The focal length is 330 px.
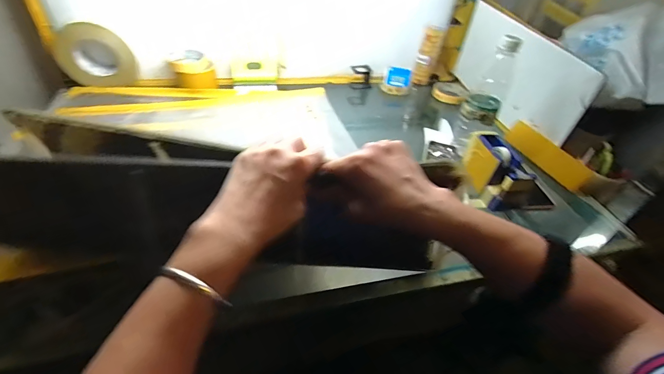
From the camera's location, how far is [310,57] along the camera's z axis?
1.013 meters

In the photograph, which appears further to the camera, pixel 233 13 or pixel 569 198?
pixel 233 13

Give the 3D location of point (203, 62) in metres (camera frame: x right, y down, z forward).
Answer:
(-0.300, -0.291, 0.768)

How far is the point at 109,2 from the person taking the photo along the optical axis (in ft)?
3.013

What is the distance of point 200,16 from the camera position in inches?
38.83

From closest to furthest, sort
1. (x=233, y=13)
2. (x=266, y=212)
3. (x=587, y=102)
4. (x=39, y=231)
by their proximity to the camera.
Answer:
1. (x=266, y=212)
2. (x=39, y=231)
3. (x=587, y=102)
4. (x=233, y=13)

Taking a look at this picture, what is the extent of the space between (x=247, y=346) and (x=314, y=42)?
833 millimetres

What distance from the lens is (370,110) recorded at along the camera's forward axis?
3.126ft

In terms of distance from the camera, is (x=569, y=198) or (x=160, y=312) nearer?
(x=160, y=312)

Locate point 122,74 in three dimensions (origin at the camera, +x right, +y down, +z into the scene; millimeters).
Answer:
(-471, -254, 741)

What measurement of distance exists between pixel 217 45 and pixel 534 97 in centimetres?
89.1

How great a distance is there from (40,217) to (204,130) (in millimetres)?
309

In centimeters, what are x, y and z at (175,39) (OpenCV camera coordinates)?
(-48.5, -45.7, 101.7)

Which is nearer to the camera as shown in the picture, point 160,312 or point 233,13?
point 160,312

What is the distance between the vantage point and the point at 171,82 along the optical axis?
2.510ft

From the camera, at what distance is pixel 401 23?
0.880 metres

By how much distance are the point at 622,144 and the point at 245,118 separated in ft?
2.430

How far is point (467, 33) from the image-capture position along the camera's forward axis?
927 millimetres

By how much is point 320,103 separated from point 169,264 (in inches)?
22.40

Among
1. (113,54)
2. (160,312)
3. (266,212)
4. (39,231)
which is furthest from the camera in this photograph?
(113,54)

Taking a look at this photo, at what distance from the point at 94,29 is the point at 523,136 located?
3.067ft

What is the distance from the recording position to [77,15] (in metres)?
0.904

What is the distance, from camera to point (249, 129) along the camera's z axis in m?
0.716
